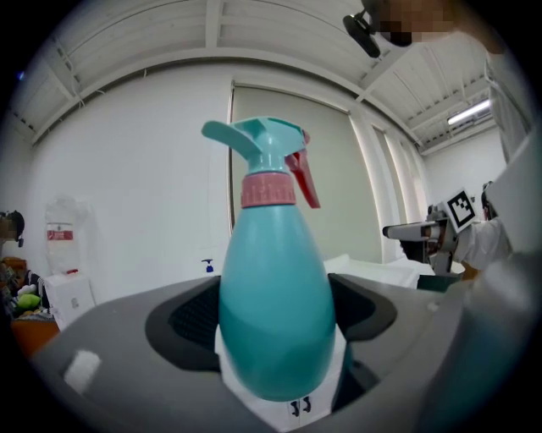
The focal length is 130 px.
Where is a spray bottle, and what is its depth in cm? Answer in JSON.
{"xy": [273, 287], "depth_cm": 5.3}
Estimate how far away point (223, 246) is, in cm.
58.8
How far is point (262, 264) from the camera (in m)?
0.06
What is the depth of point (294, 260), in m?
0.06
